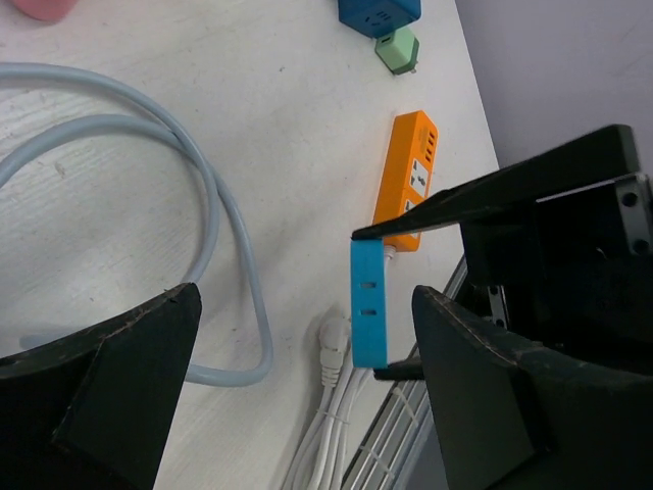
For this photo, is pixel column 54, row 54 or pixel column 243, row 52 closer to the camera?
pixel column 54, row 54
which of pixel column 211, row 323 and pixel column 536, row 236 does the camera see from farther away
pixel column 211, row 323
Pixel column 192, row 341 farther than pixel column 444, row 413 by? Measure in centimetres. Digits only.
3.3
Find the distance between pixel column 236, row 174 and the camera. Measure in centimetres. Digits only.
30.1
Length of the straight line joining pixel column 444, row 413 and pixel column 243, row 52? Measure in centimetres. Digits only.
29.3
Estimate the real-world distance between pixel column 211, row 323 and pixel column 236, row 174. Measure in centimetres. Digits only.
11.1
